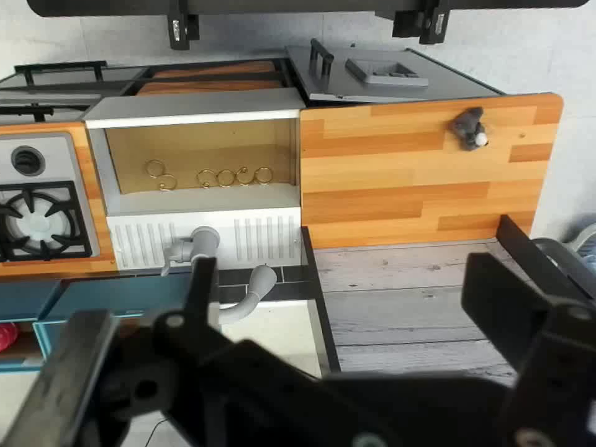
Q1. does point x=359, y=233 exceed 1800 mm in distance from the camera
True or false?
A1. False.

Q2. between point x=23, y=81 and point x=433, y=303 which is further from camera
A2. point x=23, y=81

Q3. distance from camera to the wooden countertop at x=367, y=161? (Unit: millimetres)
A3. 777

